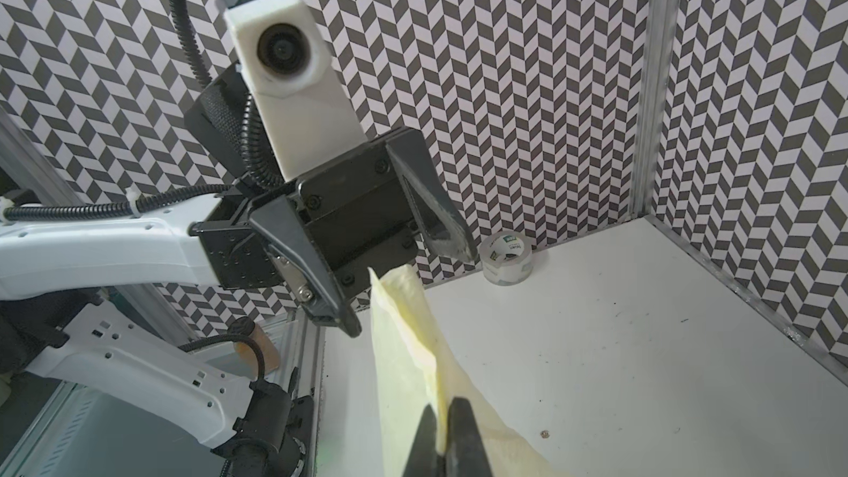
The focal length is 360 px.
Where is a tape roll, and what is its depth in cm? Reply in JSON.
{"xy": [506, 250], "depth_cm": 74.4}
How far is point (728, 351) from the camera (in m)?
0.519
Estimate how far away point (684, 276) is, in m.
0.638
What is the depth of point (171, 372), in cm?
38.4
